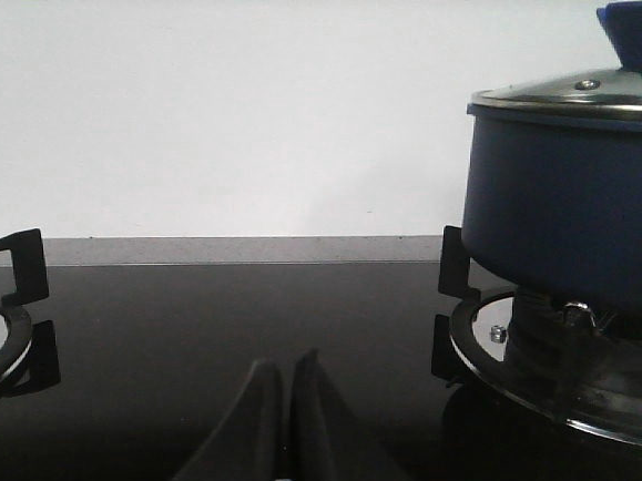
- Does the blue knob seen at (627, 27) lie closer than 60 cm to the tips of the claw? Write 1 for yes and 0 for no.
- 1
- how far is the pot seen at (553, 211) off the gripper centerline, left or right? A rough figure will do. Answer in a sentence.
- Measured sideways from the fingers, the position of the pot seen at (553, 211) is 12 cm right.
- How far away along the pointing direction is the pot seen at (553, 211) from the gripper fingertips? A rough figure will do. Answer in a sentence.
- Measured along the approach axis, the fingertips are short of the pot seen at (553, 211) by 14 cm.
